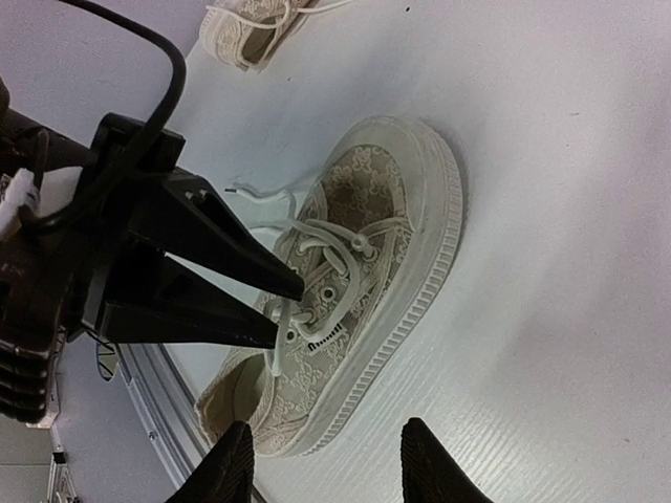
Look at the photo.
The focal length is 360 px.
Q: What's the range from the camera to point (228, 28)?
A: about 34.4 cm
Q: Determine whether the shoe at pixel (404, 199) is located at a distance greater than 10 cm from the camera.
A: yes
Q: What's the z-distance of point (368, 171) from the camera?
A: about 21.3 cm
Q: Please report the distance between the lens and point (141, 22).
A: about 48.4 cm
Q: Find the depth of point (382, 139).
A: about 20.2 cm
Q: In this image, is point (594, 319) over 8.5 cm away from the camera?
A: yes
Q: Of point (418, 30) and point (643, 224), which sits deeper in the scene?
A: point (418, 30)
